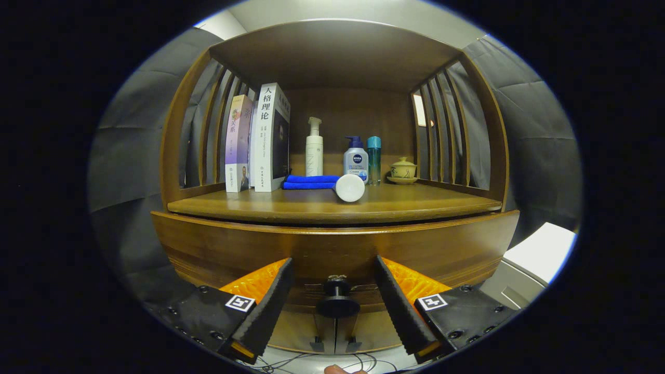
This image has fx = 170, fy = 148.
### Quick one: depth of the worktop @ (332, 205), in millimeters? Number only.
198

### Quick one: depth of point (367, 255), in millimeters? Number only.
144

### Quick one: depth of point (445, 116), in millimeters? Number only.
309

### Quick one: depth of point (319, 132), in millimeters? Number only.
481

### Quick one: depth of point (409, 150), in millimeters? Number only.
502

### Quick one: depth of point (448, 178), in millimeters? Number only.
349

